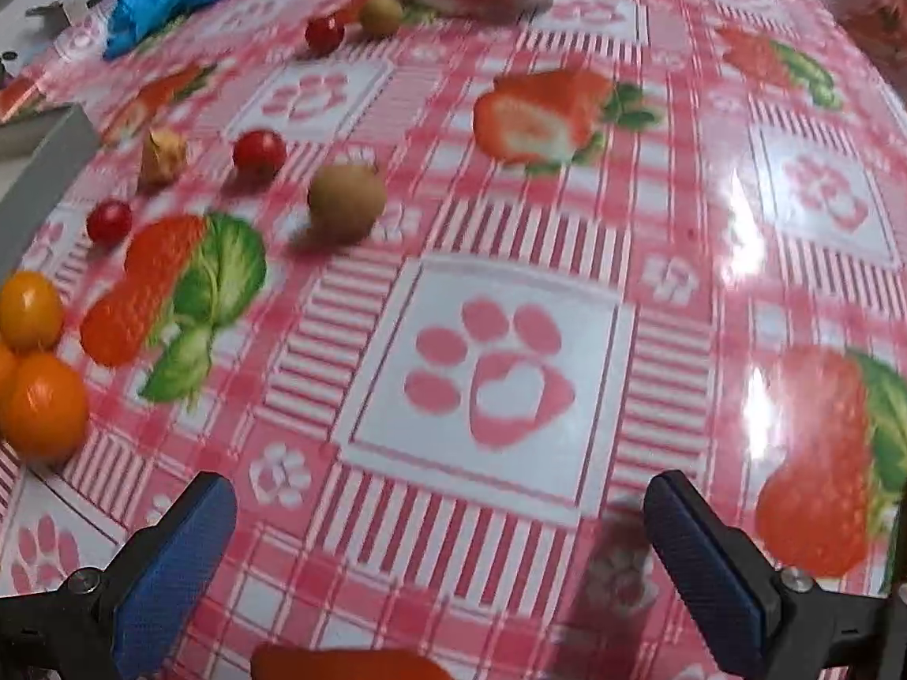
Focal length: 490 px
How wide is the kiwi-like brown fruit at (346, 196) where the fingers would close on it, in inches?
around 1.0 in
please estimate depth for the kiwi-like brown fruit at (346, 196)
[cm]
around 15.3 cm
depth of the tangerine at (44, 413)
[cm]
around 12.2 cm
